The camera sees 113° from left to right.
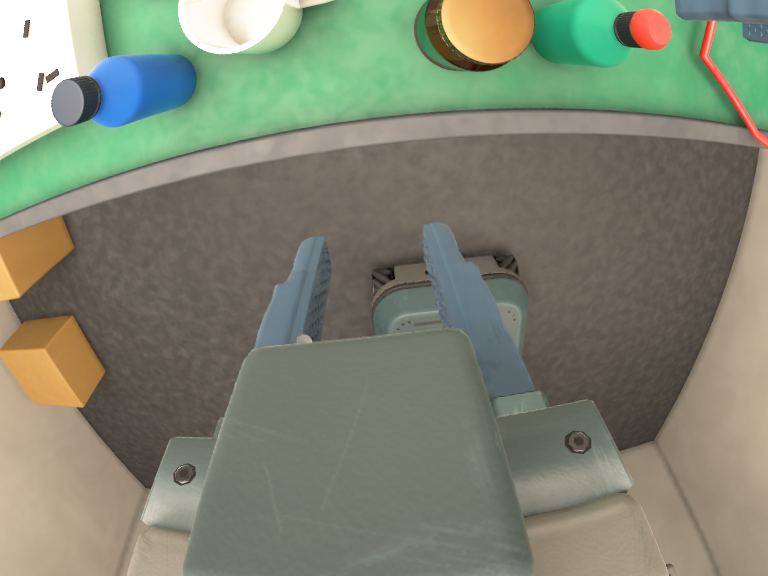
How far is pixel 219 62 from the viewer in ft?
0.982

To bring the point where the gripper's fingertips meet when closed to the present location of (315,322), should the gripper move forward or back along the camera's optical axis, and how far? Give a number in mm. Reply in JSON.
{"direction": "back", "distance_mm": 43}

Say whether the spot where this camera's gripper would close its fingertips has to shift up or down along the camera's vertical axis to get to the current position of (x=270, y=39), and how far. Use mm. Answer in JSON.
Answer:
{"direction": "up", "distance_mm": 165}

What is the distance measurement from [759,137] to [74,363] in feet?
7.010

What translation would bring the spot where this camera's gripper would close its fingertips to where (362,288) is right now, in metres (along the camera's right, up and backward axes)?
(-0.069, -0.019, -1.151)

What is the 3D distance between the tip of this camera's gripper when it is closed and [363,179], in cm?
99.9

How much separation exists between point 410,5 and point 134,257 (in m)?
1.325

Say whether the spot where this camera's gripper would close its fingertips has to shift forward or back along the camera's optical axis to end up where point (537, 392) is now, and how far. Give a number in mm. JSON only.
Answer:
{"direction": "back", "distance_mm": 91}

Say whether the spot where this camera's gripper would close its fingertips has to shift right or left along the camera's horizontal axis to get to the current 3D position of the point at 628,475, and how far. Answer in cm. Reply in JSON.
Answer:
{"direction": "right", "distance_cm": 4.1}

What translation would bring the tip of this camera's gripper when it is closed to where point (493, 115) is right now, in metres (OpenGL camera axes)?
(0.103, 0.139, -0.154)

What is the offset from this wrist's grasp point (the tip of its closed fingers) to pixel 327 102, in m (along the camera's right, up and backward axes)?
(-0.048, 0.153, -0.160)

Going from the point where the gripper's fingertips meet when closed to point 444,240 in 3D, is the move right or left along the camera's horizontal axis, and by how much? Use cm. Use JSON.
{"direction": "right", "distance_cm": 2.6}

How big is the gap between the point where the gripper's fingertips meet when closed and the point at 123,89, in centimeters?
21.5

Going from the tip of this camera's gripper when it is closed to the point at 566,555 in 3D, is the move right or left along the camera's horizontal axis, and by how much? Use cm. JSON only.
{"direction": "right", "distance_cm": 2.7}

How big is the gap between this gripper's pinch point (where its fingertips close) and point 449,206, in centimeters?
105.1

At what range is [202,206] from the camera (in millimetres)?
1135

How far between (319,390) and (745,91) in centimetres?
59.5

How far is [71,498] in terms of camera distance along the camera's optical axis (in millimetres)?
1432

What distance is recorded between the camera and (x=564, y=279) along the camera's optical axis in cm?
132.7

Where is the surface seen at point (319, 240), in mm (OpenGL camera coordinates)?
(-27, 20, -160)
